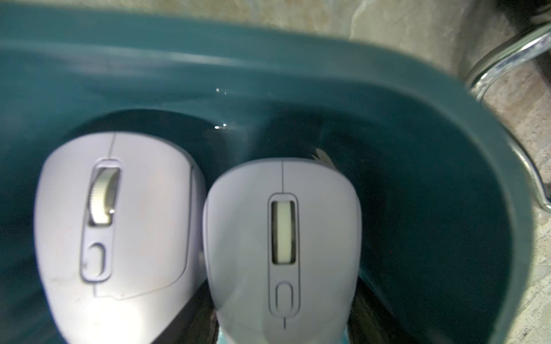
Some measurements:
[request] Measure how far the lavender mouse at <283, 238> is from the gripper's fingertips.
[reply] 0.040 meters
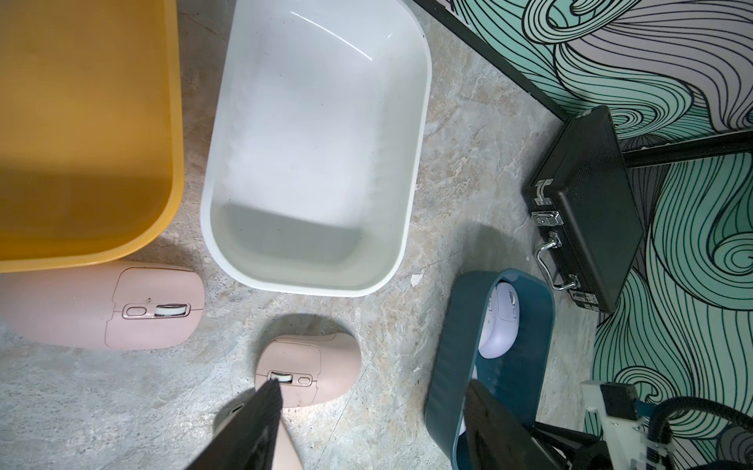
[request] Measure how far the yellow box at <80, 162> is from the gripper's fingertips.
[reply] 0.240 meters
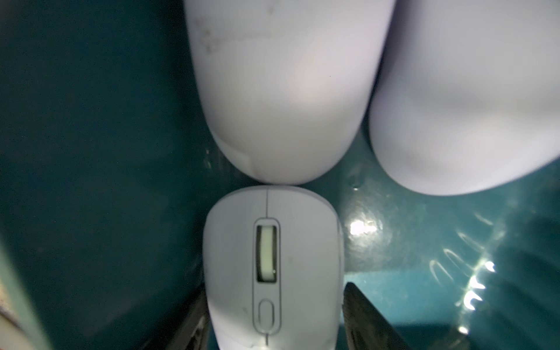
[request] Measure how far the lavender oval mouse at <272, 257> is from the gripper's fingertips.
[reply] 0.028 meters
